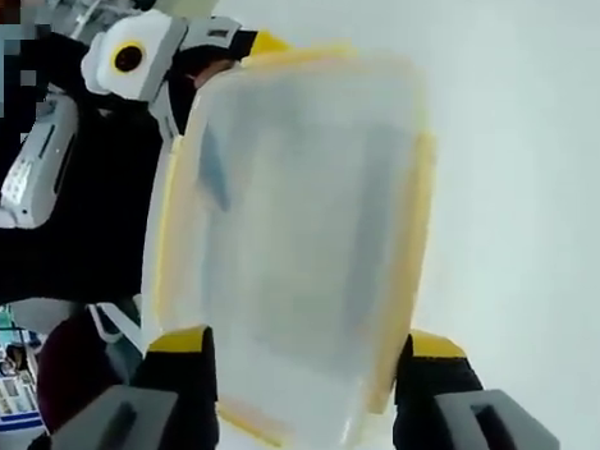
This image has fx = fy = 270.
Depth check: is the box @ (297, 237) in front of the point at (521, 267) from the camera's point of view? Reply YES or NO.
NO.
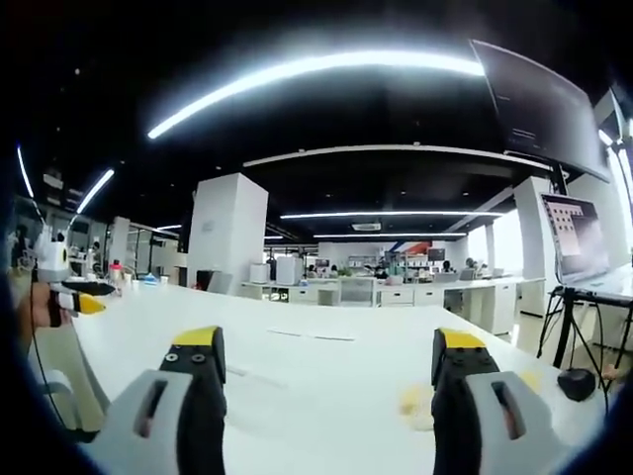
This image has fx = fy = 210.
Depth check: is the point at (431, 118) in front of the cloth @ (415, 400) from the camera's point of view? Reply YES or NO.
NO.
